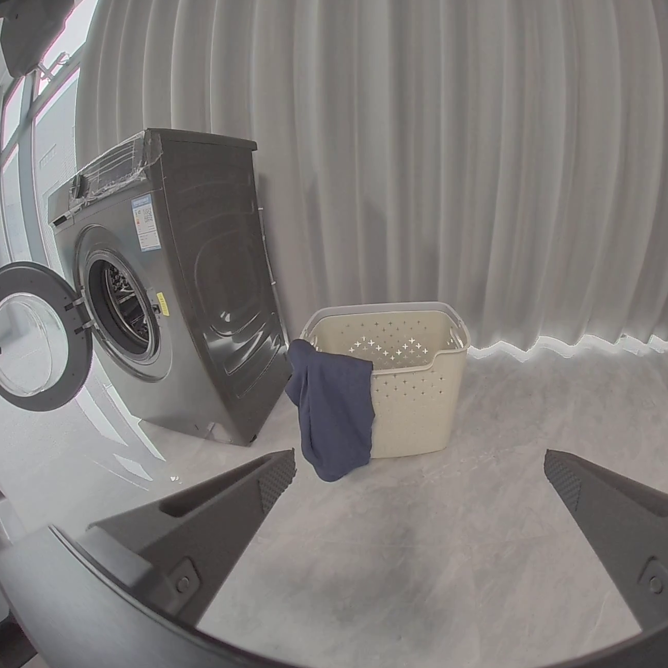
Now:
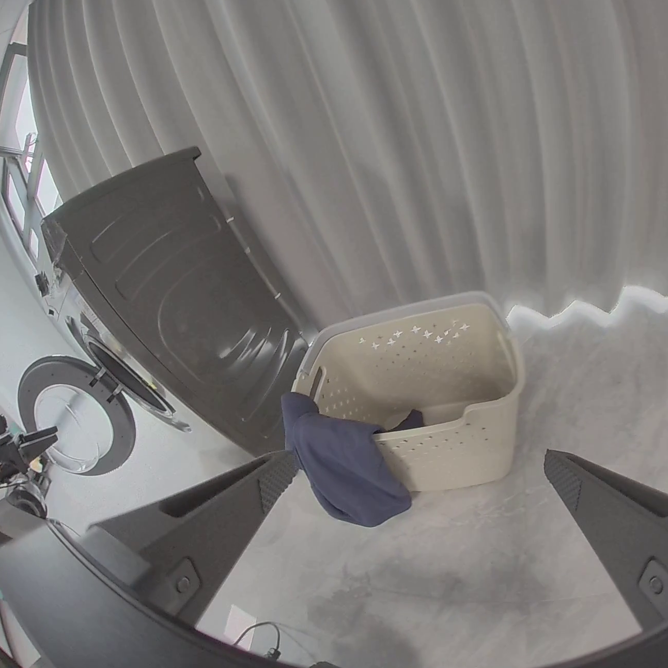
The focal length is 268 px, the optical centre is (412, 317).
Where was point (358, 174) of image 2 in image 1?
[362, 210]
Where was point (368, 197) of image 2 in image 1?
[364, 228]
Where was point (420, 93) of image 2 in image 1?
[425, 167]
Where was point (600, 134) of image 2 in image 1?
[534, 221]
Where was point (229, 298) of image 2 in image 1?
[244, 267]
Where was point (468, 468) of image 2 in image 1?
[420, 427]
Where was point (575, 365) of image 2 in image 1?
[497, 382]
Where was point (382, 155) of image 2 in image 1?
[389, 201]
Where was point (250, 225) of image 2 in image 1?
[264, 220]
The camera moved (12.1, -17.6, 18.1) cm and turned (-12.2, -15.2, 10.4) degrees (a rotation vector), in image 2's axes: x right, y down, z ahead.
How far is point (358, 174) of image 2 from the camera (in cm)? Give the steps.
Same point in image 1: (362, 210)
Lens distortion: too large to triangulate
Depth: about 69.1 cm
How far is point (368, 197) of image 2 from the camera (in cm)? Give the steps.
Same point in image 1: (364, 228)
Lens distortion: too large to triangulate
Depth: about 72.9 cm
